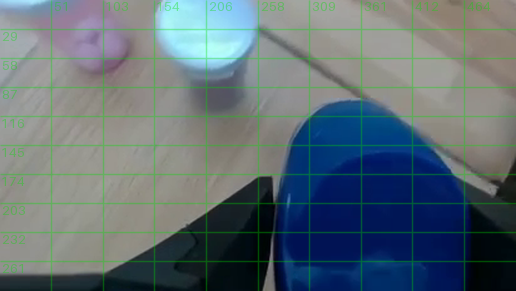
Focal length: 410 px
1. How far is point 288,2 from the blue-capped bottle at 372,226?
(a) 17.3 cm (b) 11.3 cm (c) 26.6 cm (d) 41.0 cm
(a) 17.3 cm
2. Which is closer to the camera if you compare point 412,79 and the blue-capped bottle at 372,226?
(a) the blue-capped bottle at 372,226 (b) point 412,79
(a) the blue-capped bottle at 372,226
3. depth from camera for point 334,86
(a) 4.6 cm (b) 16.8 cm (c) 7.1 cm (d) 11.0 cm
(b) 16.8 cm
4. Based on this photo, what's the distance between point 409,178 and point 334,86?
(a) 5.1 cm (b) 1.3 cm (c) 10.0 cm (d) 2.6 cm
(c) 10.0 cm
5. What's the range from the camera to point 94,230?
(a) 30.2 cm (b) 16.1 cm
(b) 16.1 cm
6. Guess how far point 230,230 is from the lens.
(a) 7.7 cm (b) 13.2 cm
(a) 7.7 cm
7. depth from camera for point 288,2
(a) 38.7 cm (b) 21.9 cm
(b) 21.9 cm
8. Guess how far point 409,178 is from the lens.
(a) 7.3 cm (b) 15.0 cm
(a) 7.3 cm
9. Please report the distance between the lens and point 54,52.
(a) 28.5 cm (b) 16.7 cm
(b) 16.7 cm
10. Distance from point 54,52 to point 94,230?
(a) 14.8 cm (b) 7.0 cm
(b) 7.0 cm
